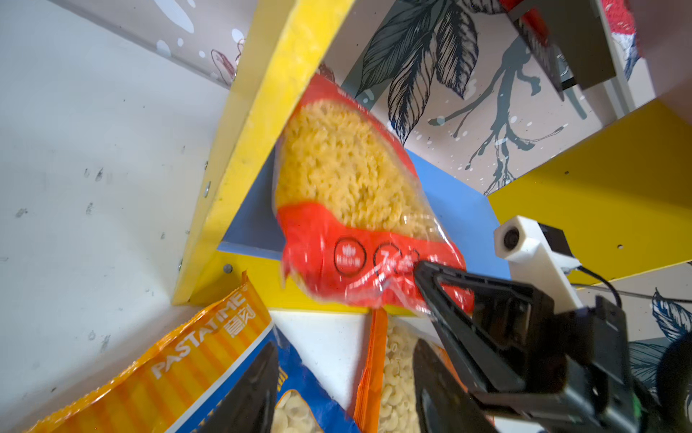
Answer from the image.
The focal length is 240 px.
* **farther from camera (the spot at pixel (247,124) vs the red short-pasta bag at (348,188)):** the red short-pasta bag at (348,188)
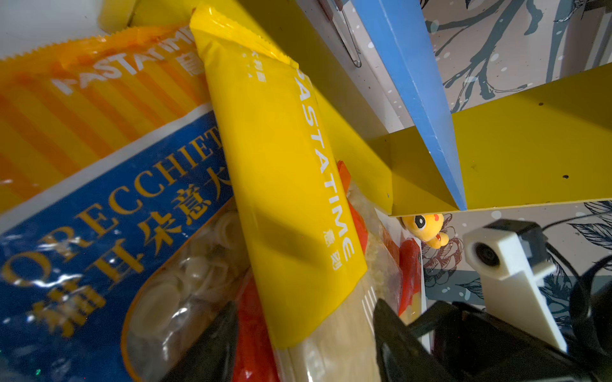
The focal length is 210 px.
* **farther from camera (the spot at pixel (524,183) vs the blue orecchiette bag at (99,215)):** the spot at pixel (524,183)
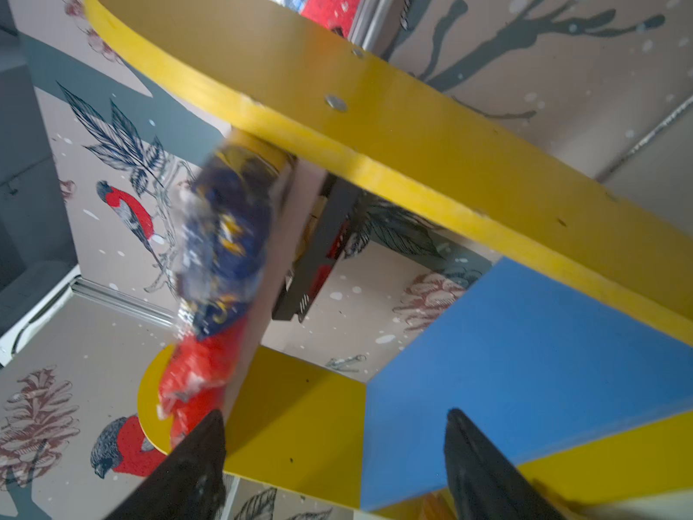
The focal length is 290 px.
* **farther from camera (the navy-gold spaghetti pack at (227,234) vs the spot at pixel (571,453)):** the spot at pixel (571,453)
